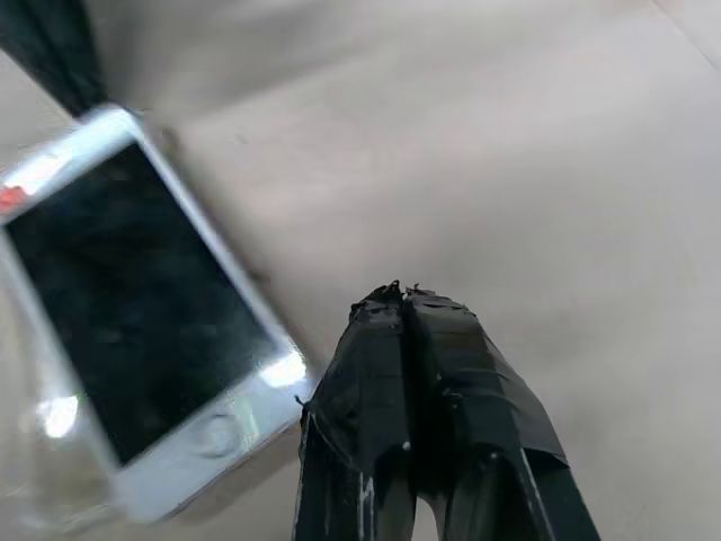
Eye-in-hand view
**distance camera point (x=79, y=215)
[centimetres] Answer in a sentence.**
The camera is separated from point (x=79, y=215) by 13.8 centimetres.

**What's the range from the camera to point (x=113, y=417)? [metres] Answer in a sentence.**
From the lens, point (x=113, y=417) is about 0.115 metres away.

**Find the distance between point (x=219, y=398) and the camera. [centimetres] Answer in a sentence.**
The camera sees point (x=219, y=398) at a depth of 11.6 centimetres.

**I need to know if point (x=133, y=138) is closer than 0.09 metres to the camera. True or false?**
false

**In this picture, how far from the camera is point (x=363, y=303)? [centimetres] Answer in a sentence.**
The camera sees point (x=363, y=303) at a depth of 8.6 centimetres.

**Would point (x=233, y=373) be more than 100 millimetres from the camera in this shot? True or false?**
true

